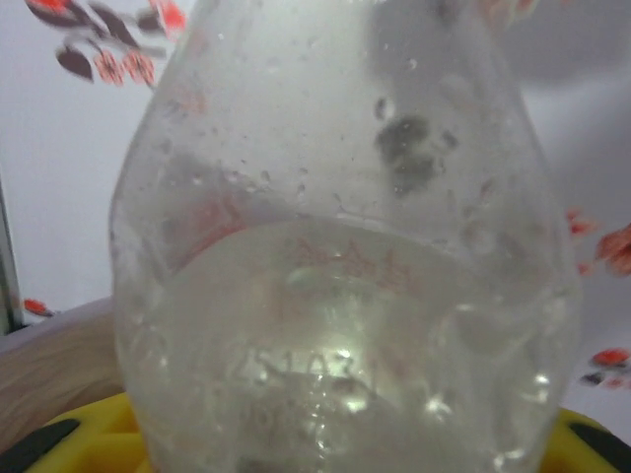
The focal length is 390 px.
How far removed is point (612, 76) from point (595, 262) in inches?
6.24

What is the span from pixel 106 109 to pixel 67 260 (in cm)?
19.9

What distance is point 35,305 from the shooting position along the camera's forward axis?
464 millimetres

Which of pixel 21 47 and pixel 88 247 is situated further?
pixel 88 247

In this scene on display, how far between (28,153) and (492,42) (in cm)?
35.1

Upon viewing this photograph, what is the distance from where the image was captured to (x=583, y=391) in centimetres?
43.9

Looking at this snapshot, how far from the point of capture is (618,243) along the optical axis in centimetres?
30.7

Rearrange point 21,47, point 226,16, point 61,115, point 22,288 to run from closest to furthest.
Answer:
point 226,16 < point 21,47 < point 61,115 < point 22,288

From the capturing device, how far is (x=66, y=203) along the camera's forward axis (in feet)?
1.13

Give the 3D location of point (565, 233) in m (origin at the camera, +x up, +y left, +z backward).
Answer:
(0.003, -0.200, -0.307)

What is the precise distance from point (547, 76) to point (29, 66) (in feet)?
1.12

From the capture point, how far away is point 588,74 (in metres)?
0.23

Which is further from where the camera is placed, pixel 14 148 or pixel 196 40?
pixel 14 148

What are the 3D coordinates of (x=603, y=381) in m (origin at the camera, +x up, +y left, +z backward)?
(-0.161, -0.318, -0.423)

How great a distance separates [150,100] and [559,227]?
32.2cm

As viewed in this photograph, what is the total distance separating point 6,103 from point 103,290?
0.700 feet

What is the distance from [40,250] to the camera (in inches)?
15.45

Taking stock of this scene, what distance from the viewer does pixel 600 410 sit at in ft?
1.50

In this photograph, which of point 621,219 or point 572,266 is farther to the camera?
point 572,266

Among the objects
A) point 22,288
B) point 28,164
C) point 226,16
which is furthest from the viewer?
point 22,288

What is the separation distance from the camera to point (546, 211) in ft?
0.97

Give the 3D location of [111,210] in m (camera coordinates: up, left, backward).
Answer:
(0.023, 0.179, -0.338)

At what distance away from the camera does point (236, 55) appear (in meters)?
0.23
